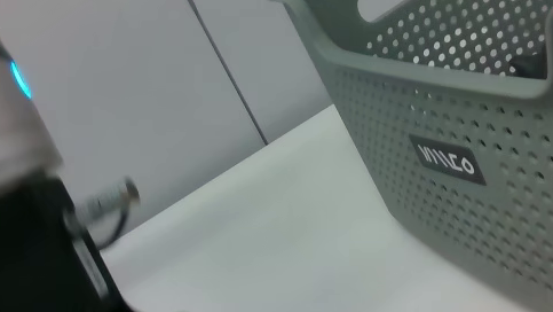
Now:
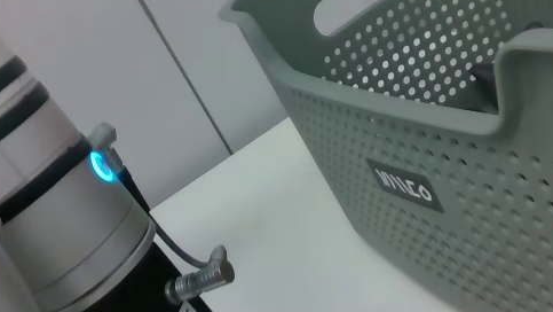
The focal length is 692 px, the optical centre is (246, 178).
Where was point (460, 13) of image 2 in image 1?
[502, 4]
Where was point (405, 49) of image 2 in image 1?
[447, 39]
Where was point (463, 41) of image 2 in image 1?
[503, 33]
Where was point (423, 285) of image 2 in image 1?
[459, 265]
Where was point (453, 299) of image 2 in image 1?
[490, 277]
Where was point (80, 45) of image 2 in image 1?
[125, 32]
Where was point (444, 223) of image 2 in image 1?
[486, 196]
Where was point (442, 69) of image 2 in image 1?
[482, 59]
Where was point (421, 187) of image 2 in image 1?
[464, 160]
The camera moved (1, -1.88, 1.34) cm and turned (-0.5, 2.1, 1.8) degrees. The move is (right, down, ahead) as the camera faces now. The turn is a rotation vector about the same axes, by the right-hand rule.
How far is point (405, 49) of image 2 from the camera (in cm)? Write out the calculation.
In image 1: (447, 39)
Lens distortion: small
With the camera's turn undone = (447, 39) rotated by (0.5, -2.1, -1.8) degrees = (416, 28)
Shift in y = 28 - 49 = -21 px
Pixels from centre = 28 - 178 = -150 px
Depth = (focal length × move down - pixels from centre × move ahead) / shift = (692 × (-1.88) - (-150) × 1.34) / (-21) = (-1300.96 - (-201)) / (-21) = -1099.96 / (-21) = 52.4 cm
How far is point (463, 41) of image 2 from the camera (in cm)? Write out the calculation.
In image 1: (503, 33)
Lens distortion: small
With the camera's turn undone = (503, 33) rotated by (0.5, -2.1, -1.8) degrees = (470, 21)
Shift in y = 21 - 41 = -20 px
Pixels from centre = 21 - 178 = -157 px
Depth = (focal length × move down - pixels from centre × move ahead) / shift = (692 × (-1.88) - (-157) × 1.34) / (-20) = (-1300.96 - (-210.38)) / (-20) = -1090.58 / (-20) = 54.5 cm
